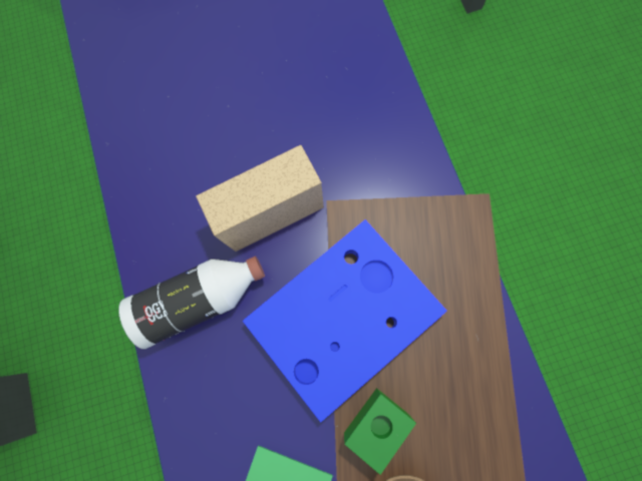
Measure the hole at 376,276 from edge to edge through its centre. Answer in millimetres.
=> 44 millimetres
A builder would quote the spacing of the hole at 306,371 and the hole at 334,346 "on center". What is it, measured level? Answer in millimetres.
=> 47 millimetres
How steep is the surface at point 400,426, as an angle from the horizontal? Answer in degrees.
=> 0°
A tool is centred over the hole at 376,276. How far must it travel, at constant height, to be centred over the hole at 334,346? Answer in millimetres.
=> 105 millimetres
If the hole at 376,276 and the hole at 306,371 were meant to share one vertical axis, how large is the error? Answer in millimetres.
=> 151 millimetres
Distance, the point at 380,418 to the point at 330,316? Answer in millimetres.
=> 136 millimetres
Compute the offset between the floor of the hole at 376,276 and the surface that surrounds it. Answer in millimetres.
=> 11 millimetres
